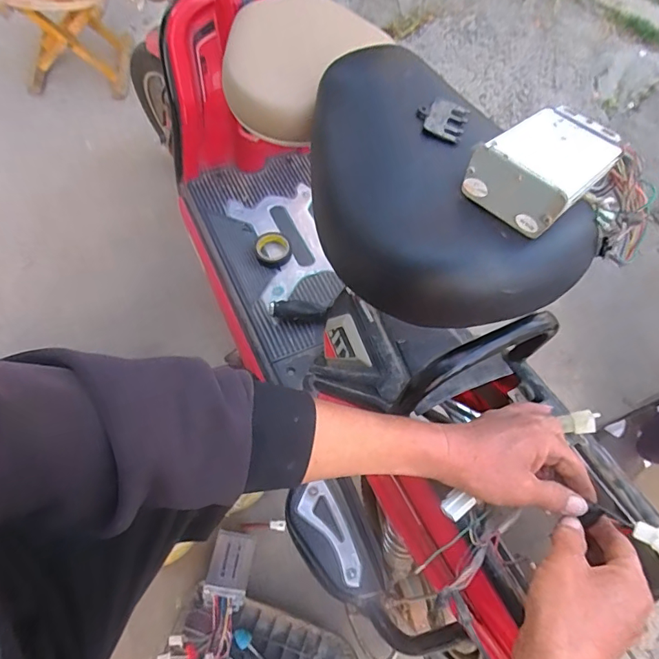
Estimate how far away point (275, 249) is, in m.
0.77
